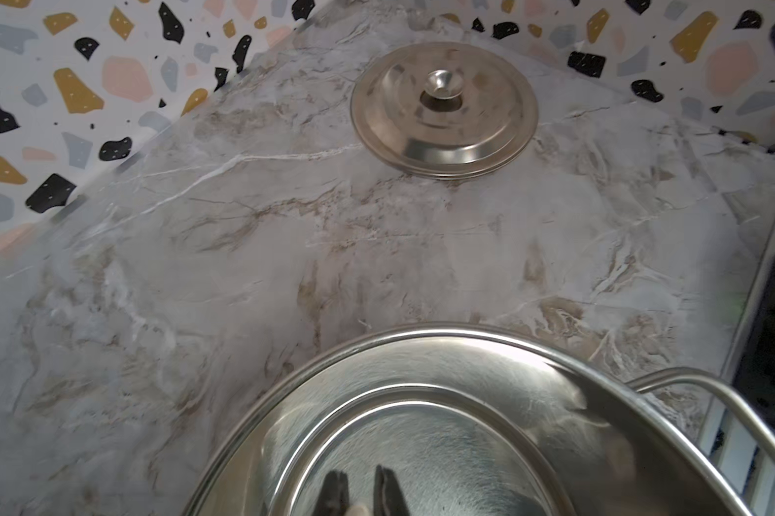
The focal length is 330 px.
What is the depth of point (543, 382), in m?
0.185
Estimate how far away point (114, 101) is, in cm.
43.3
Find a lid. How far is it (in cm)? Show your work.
Position in the image: (442, 99)
Edge pixels: (352, 95), (535, 124)
Size in pixels = sqrt((535 - 352)**2 + (124 - 95)**2) = 185 px
Physical size ~ 25.9 cm
Depth = focal length * physical size / size in pixels = 330 * 25.9 / 185 = 46.2 cm
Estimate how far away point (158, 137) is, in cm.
46.8
